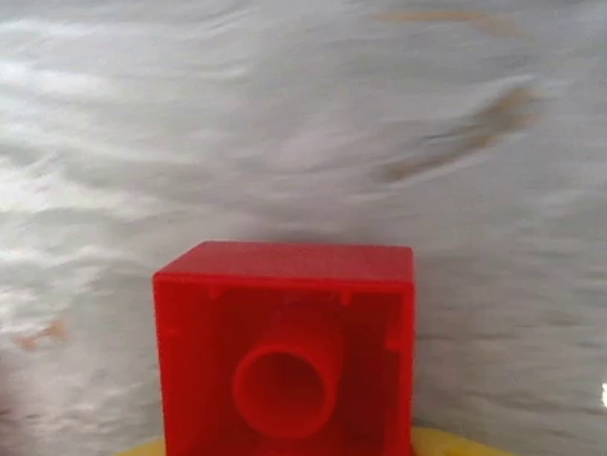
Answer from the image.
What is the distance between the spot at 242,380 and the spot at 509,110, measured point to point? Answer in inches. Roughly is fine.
2
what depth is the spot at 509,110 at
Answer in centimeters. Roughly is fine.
8
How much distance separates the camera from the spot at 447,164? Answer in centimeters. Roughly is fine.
8
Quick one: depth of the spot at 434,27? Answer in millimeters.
82
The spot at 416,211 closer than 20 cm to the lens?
Yes
